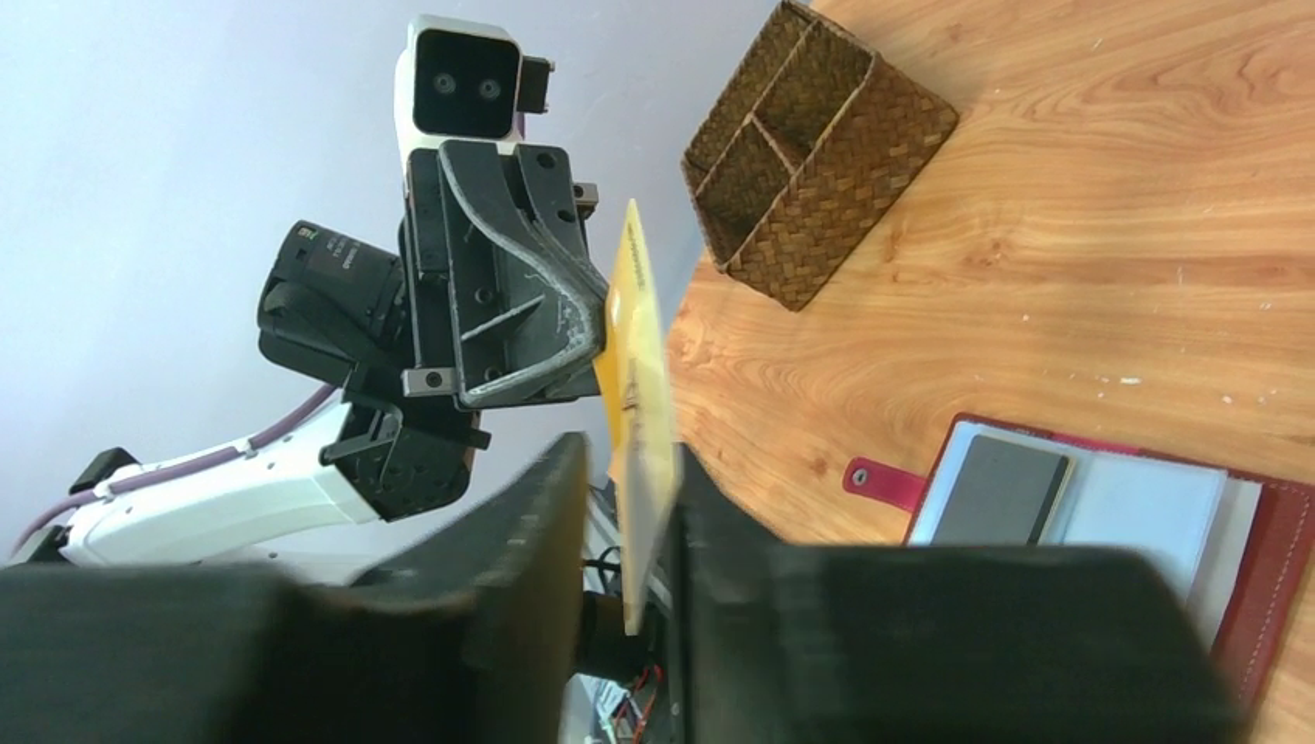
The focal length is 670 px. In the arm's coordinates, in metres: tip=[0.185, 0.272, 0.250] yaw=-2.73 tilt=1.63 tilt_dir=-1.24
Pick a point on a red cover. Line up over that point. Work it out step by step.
Red cover: at (1275, 557)
Spot straight below the gripper: (1199, 671)
Gap right in the image ≈ 0.041 m
Gap up in the image ≈ 0.025 m
Image right, in the arm's axes = (cos(yaw), sin(yaw)) = (cos(-2.73), sin(-2.73)) = (-0.916, -0.400)
Image up, in the arm's axes = (-sin(yaw), cos(yaw)) = (0.400, -0.916)
Move = gap right × image right + gap up × image up = 0.041 × (-0.916, -0.400) + 0.025 × (0.400, -0.916) = (-0.028, -0.039) m
New position = tip + move = (0.185, 0.272) + (-0.028, -0.039) = (0.157, 0.233) m
Distance to move = √((-0.028)² + (-0.039)²) = 0.048 m
Lined up already (within 0.02 m)? 0.048 ≥ 0.02, so no
